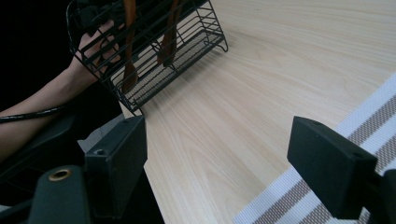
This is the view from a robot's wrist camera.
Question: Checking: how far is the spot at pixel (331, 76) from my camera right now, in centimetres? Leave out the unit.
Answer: 23.5

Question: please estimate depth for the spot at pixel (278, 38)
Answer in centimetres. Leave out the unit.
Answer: 32.4

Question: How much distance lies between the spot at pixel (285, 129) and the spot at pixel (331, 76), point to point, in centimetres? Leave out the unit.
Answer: 8.7

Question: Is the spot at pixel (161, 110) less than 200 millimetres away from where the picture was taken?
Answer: No

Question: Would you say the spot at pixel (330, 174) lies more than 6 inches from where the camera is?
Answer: No

